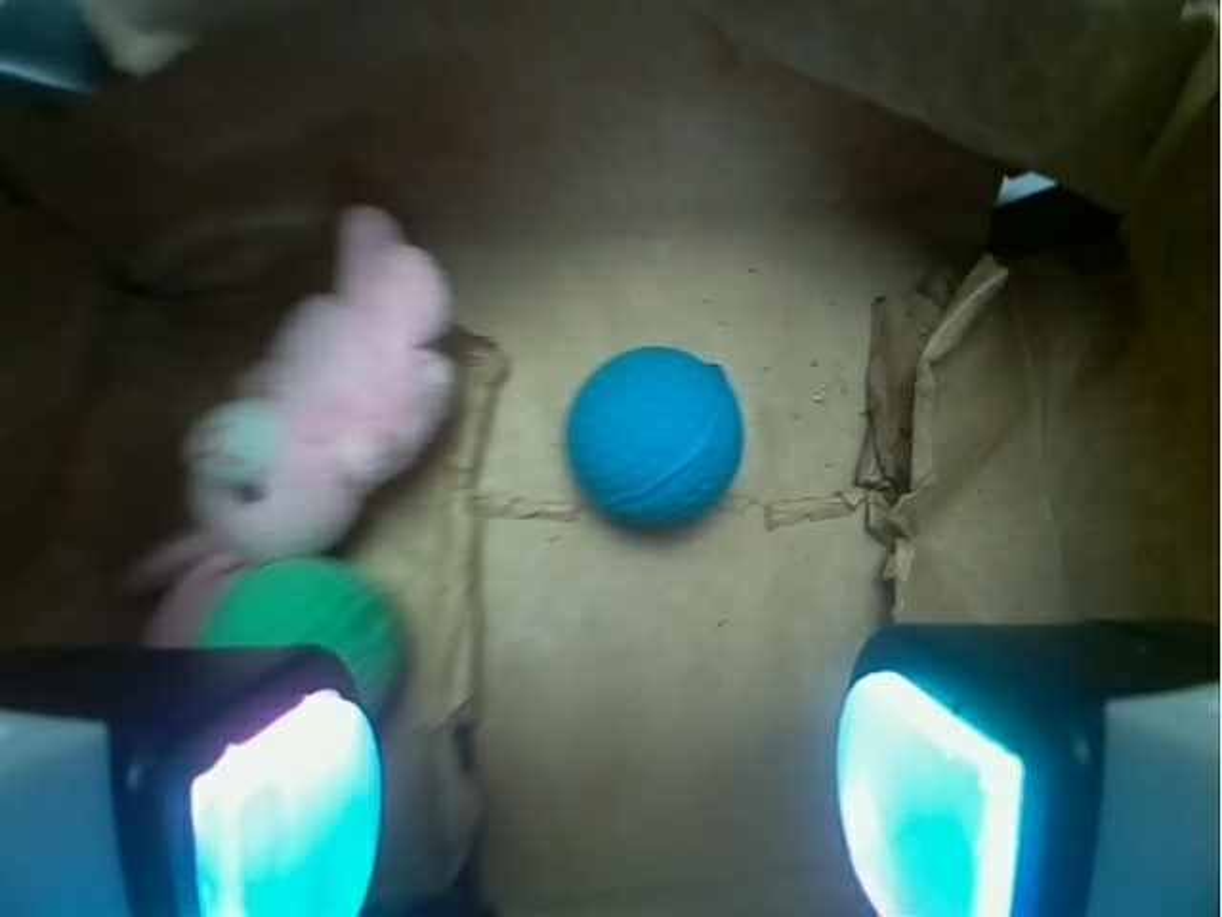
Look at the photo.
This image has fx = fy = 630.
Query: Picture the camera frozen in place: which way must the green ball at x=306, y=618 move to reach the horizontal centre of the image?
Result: right
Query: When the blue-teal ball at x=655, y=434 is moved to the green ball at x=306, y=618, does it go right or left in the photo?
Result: left
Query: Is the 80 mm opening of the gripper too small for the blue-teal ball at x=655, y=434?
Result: no
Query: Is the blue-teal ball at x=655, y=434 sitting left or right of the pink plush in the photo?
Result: right
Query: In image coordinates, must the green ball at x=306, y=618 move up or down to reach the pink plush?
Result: up
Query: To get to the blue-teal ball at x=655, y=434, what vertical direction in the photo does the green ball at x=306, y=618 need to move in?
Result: up
